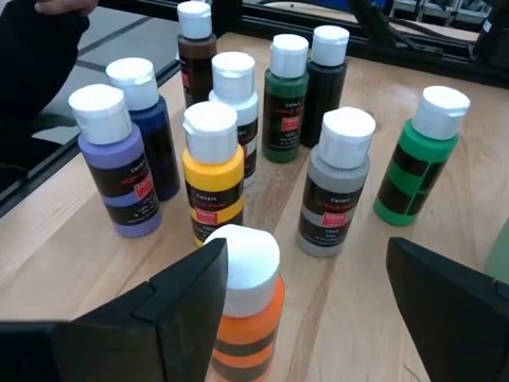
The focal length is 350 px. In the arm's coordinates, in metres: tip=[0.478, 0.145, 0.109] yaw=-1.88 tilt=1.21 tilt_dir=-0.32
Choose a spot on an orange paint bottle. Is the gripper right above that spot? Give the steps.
Orange paint bottle: pixel (245, 302)
Spot straight below the gripper: (285, 380)
Offset right in the image ≈ -0.020 m
Offset up in the image ≈ -0.006 m (measured in the arm's xy plane; from this camera angle, the point appears above the landing spot)
Image right, in the arm's axes = (cos(yaw), sin(yaw)) = (cos(-1.88), sin(-1.88)) = (-0.304, -0.953)
Image up, in the arm's axes = (-sin(yaw), cos(yaw)) = (0.953, -0.304)
Move = offset right × image right + offset up × image up = -0.020 × (-0.304, -0.953) + (-0.006) × (0.953, -0.304) = (0.000, 0.021) m
New position = tip + move = (0.478, 0.145) + (0.000, 0.021) = (0.478, 0.166) m
Distance to move = √(0.000² + 0.021²) = 0.021 m
Lined up (within 0.02 m)? 0.021 ≥ 0.02, so no
